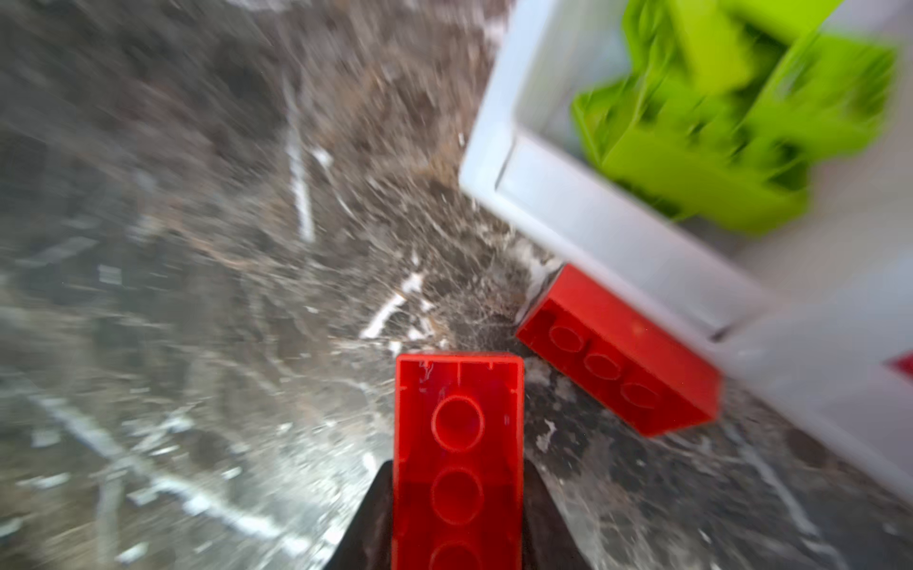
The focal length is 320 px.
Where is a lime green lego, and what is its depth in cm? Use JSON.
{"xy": [667, 141], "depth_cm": 10.8}
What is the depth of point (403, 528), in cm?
7.6
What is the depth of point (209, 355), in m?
0.16
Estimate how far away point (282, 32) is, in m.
0.18
